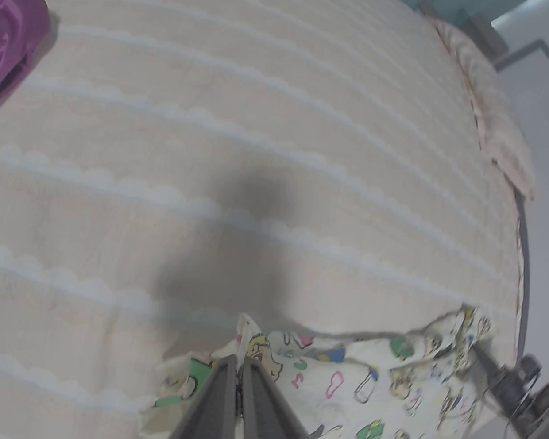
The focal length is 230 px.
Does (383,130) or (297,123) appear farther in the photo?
(383,130)

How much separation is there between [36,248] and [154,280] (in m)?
0.09

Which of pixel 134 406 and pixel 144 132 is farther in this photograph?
pixel 144 132

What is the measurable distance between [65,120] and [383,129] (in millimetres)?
354

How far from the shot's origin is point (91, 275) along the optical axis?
0.12 m

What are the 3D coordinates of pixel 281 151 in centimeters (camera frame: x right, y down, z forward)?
(0.7, -6.2, 21.0)

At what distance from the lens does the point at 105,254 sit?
13.1cm

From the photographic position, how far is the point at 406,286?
0.25 metres

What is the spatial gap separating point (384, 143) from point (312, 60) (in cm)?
13.9

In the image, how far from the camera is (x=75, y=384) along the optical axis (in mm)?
97

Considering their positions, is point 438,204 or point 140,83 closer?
point 140,83

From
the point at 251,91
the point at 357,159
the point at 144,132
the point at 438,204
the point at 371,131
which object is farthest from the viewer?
the point at 438,204

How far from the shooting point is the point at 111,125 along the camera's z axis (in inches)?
5.91

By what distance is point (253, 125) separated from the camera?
204 millimetres

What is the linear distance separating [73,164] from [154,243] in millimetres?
91

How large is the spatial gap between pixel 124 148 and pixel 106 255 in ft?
0.28

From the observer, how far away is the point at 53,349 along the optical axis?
0.317 ft

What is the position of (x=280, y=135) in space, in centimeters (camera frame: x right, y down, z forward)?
(0.6, -8.0, 21.4)

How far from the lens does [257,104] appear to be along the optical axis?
0.21 m

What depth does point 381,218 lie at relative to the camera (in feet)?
0.83

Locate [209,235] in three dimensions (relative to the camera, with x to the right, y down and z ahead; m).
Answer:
(-0.048, 0.012, 0.167)

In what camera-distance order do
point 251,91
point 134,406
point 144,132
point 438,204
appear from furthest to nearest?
point 438,204, point 251,91, point 144,132, point 134,406

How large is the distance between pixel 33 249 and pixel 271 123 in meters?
0.23
